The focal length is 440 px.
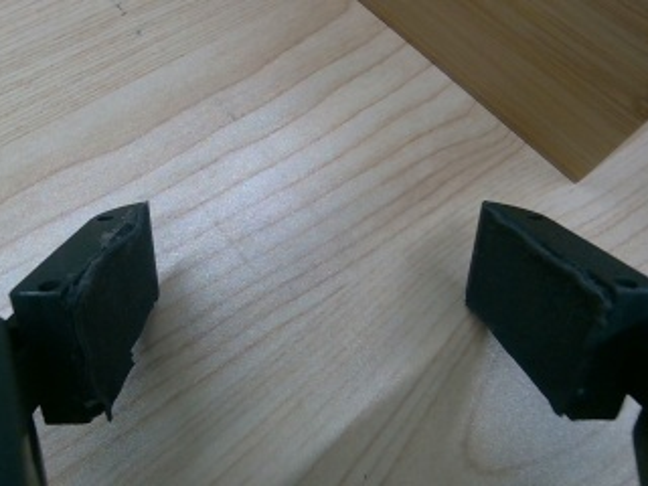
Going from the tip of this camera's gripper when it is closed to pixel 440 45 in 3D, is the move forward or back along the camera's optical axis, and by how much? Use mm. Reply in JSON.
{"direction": "forward", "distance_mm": 22}

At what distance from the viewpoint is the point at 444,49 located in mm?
130

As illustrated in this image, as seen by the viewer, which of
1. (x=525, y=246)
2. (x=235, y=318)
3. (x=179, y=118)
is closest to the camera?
(x=525, y=246)

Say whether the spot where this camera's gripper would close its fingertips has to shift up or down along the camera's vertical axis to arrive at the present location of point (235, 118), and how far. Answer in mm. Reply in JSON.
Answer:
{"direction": "up", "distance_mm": 30}

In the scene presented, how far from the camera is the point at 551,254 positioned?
7.2 centimetres

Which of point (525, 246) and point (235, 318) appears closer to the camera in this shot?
point (525, 246)

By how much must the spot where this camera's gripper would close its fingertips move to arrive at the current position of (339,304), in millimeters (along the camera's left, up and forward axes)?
(-9, -19, -6)

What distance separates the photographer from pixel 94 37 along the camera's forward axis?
131 mm

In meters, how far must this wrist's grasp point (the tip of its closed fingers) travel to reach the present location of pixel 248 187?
0.018

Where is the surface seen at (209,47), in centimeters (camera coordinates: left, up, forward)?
(3.5, 6.0, 13.2)

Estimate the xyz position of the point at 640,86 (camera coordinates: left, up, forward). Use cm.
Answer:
(-6.5, 3.2, 9.6)

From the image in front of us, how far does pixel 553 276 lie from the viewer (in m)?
0.071

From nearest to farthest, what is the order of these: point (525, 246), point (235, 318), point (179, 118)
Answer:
point (525, 246) → point (235, 318) → point (179, 118)

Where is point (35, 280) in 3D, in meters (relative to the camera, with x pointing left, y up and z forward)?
(0.042, -0.005, 0.060)

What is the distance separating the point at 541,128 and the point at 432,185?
0.104 feet

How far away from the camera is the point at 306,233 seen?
0.109 metres

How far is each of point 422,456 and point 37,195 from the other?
0.109 m

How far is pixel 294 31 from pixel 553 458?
13.2 centimetres

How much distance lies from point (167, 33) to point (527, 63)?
0.104m

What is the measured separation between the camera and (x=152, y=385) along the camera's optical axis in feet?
0.296

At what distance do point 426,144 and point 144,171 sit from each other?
76mm

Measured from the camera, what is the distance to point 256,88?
12.7 cm

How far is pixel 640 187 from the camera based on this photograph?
124mm

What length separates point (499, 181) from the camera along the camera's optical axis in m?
0.120

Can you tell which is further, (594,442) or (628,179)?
(628,179)

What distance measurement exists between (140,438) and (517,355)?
74mm

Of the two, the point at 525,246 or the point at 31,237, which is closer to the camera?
the point at 525,246
